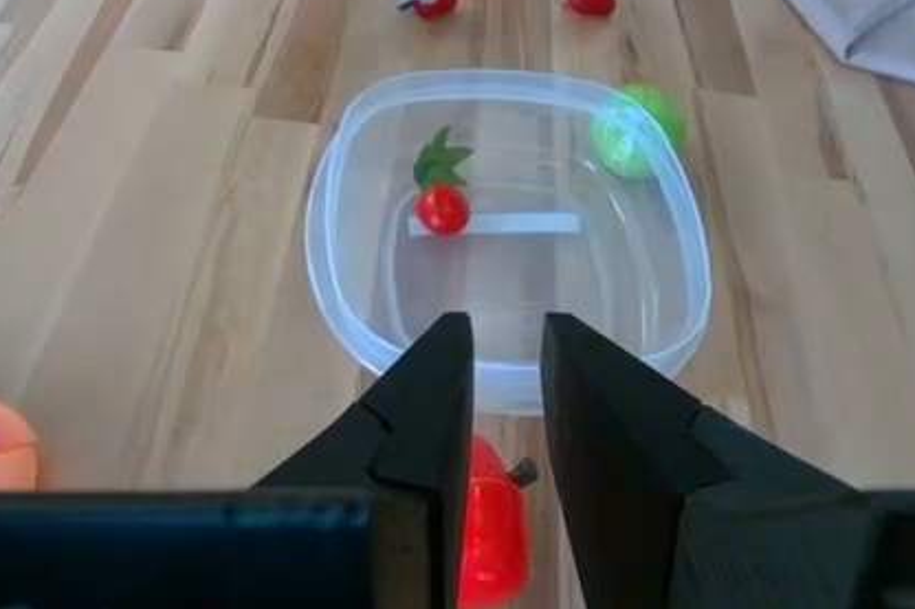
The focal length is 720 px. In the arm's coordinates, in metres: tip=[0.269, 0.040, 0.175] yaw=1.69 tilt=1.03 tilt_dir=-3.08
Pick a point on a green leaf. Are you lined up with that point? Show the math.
Green leaf: pixel (441, 165)
Spot straight below the gripper: (433, 606)
Error right in the picture ≈ -0.002 m
Error up in the picture ≈ 0.206 m
Picture right, in the arm's axes = (cos(yaw), sin(yaw)) = (cos(1.69), sin(1.69)) = (-0.119, 0.993)
Picture up, in the arm's axes = (-sin(yaw), cos(yaw)) = (-0.993, -0.119)
Move = error right · picture right + error up · picture up = -0.002 · (-0.119, 0.993) + 0.206 · (-0.993, -0.119) = (-0.204, -0.026) m
Goal = tip + move = (0.269, 0.040) + (-0.204, -0.026) = (0.065, 0.014) m
Distance to move = √((-0.204)² + (-0.026)²) = 0.206 m
Lined up (within 0.02 m)? 0.206 ≥ 0.02, so no
